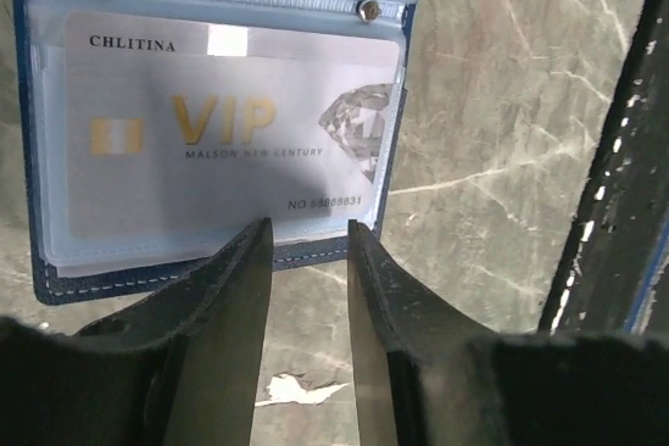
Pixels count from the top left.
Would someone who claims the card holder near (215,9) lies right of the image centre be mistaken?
Yes
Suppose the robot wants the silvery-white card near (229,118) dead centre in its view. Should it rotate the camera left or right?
Left
